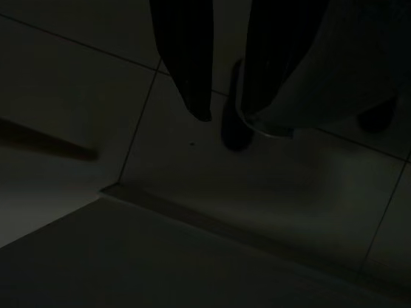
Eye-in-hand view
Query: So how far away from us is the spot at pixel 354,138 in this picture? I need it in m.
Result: Close to 0.65 meters.
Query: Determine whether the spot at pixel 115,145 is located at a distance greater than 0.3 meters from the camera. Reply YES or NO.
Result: YES.
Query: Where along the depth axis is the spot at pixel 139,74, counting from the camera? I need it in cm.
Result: It's about 62 centimeters away.
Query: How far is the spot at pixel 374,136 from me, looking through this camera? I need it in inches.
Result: Around 25 inches.
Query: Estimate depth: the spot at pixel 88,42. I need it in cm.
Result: Around 62 centimeters.
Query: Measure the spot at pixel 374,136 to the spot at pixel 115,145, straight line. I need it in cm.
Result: Straight line: 56 centimeters.
